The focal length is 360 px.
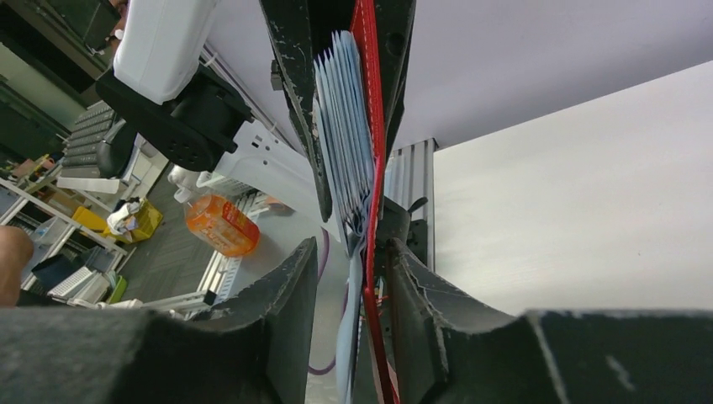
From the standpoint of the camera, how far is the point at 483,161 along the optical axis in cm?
63.9

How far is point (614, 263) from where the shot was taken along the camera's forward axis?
0.43m

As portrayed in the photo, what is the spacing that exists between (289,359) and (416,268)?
1.82 inches

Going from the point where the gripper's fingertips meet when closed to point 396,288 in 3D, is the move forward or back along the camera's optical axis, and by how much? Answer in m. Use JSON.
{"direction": "back", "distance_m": 0.050}

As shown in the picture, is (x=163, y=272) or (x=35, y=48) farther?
(x=35, y=48)

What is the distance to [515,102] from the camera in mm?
663

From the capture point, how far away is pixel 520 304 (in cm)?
45.4

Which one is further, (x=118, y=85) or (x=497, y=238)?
(x=497, y=238)

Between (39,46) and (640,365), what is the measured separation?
5.83m

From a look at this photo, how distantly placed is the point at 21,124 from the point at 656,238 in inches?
222.33

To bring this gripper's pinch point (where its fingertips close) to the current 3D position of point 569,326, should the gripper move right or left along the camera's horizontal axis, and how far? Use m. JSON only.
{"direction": "right", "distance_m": 0.021}

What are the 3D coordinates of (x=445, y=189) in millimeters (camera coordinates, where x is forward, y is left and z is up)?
(645, -160, 24)

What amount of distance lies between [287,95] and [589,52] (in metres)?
0.60

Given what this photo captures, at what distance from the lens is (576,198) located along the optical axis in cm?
50.3

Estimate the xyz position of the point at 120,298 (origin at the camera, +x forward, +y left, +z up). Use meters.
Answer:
(2.845, 1.847, -0.749)

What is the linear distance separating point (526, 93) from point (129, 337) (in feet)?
2.38

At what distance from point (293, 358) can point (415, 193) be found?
610 mm

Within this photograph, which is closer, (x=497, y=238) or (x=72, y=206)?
(x=497, y=238)

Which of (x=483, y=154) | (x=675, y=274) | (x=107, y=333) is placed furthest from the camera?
(x=483, y=154)

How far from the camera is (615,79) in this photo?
0.60m

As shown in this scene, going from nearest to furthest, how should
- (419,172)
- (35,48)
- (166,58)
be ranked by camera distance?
(166,58)
(419,172)
(35,48)

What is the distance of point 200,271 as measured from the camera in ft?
7.99

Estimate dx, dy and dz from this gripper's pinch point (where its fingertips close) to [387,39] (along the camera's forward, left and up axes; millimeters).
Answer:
(5, -15, 86)

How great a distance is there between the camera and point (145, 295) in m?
2.66

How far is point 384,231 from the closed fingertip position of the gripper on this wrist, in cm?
32.5

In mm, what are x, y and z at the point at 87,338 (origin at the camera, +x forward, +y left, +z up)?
(33, 24, -12)

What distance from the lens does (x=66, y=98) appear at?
436.9 centimetres
